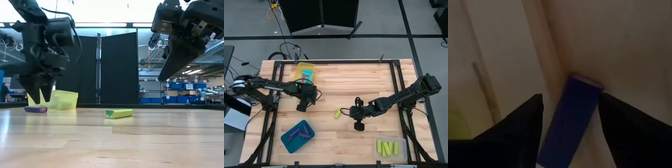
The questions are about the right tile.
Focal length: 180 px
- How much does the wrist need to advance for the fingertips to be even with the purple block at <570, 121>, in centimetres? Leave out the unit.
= 0.9
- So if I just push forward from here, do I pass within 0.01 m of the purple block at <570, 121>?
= No.
